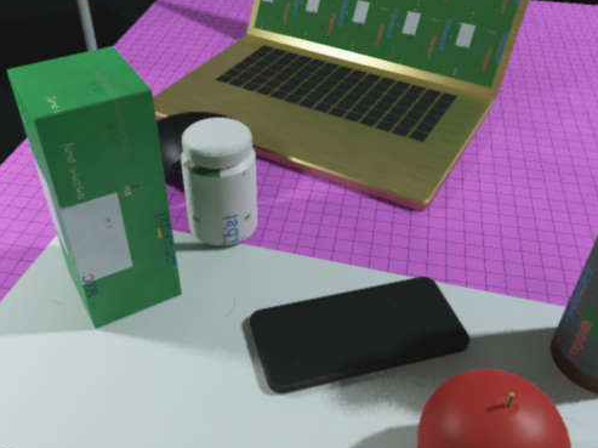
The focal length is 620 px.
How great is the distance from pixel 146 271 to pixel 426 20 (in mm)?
479

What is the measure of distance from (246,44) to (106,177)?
478mm

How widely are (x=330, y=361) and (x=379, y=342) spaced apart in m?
0.040

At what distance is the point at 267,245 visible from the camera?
0.543m

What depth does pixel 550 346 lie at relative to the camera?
1.525ft

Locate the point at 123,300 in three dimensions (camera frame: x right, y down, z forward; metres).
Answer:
(-0.132, 0.057, 0.465)

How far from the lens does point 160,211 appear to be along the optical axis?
1.429ft

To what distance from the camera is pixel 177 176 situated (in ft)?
1.827

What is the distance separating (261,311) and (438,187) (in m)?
0.226

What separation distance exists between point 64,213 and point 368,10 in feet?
1.689

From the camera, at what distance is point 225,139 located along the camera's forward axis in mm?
490

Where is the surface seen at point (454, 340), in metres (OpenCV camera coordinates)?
(0.113, 0.085, 0.457)

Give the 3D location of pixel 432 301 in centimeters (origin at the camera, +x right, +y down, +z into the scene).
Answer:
(10.3, 6.0, 48.5)

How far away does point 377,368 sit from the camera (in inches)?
17.32

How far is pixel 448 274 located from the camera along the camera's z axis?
52.1 centimetres

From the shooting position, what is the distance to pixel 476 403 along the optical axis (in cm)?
33.9

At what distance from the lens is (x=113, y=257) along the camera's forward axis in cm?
43.6
